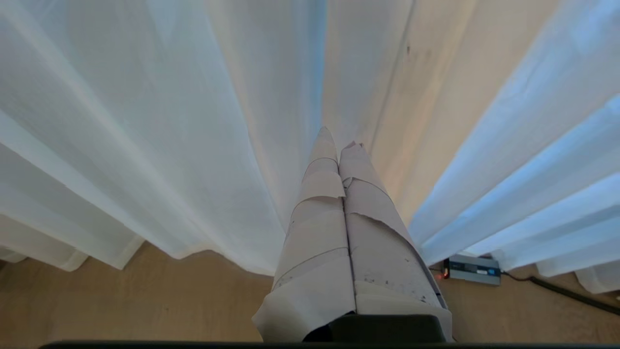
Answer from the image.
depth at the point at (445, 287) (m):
1.26
